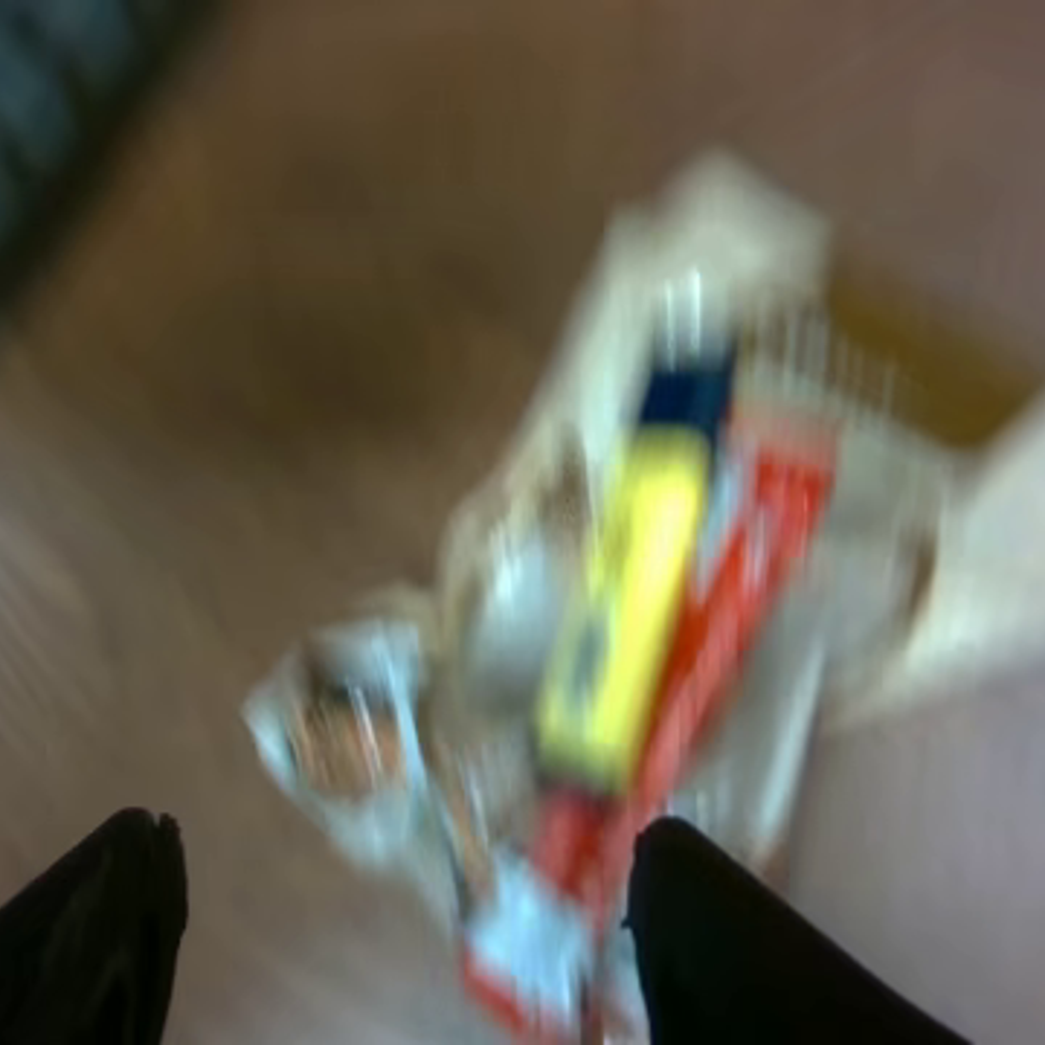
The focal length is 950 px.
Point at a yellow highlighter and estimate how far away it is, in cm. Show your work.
Position in the image: (602, 680)
Endpoints: (573, 783), (694, 359)
Size in pixels = √((694 - 573)² + (783 - 359)²) = 441 px
Physical size ≈ 10.6 cm
Depth = focal length × physical size / size in pixels = 950 × 10.6 / 441 = 22.8 cm
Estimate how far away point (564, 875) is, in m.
0.222
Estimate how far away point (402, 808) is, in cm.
25.2
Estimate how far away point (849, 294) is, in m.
0.259
